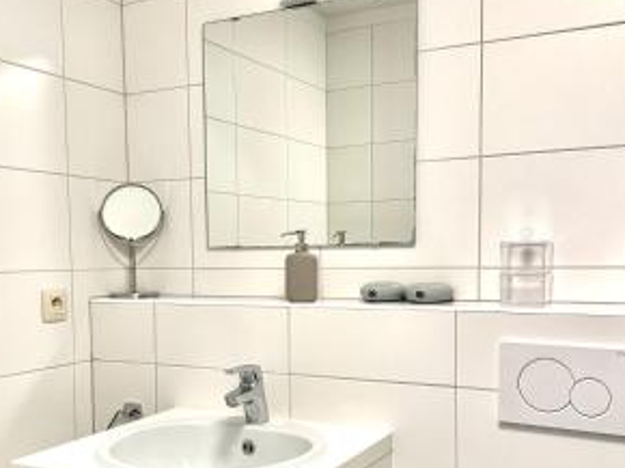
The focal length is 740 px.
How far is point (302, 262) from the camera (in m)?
1.800
